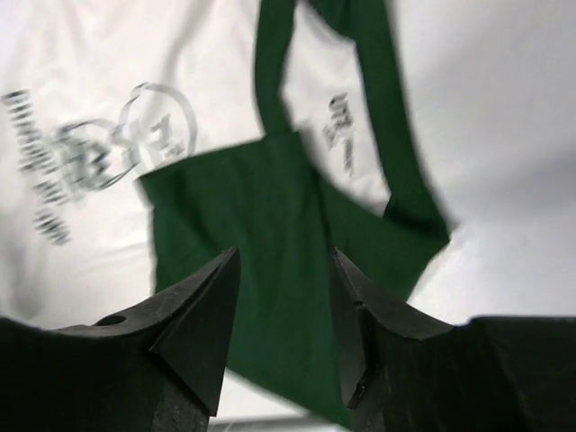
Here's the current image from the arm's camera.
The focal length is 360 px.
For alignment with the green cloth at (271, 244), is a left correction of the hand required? yes
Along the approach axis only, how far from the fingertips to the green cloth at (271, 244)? around 3.0 in
